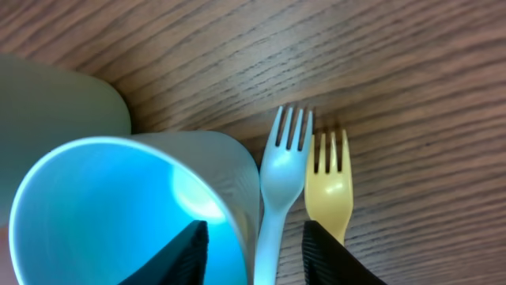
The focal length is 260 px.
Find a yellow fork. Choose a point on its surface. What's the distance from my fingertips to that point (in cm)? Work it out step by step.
Where the fingertips would meet: pixel (250, 235), depth ≈ 9.5 cm
Yellow fork: pixel (329, 186), depth ≈ 13.7 cm
Ahead = object depth − fingertip depth = 13.7 − 9.5 = 4.2 cm
Right of the fingertips ≈ 4.2 cm
Down from the fingertips ≈ -1.1 cm
Distance = √(ahead² + right² + down²) = √(4.2² + 4.2² + (-1.1)²) = 6.0 cm
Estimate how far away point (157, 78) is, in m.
0.151
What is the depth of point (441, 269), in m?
0.142
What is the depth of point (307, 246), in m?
0.086
